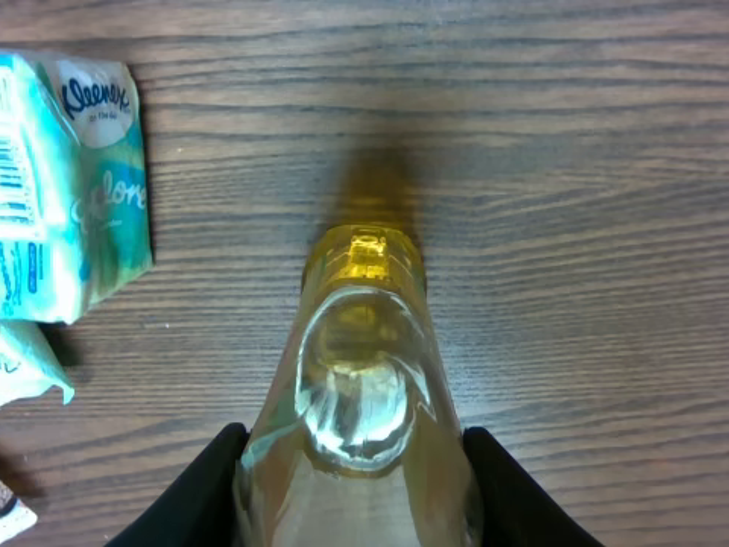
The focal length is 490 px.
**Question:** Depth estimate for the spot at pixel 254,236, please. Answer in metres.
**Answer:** Somewhere near 0.186 metres.

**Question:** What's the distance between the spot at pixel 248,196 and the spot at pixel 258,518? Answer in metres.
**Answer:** 0.126 metres

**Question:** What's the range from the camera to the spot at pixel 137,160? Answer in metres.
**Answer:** The spot at pixel 137,160 sits about 0.169 metres away.

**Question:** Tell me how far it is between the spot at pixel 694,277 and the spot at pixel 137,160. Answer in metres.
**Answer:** It's about 0.206 metres.

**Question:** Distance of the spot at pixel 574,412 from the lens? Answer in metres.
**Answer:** Around 0.205 metres.

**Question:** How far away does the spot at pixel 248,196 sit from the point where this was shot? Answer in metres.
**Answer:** Its depth is about 0.181 metres.

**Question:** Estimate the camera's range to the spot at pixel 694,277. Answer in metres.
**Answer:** Its depth is about 0.181 metres.

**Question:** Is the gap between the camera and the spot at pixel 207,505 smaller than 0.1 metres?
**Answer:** Yes

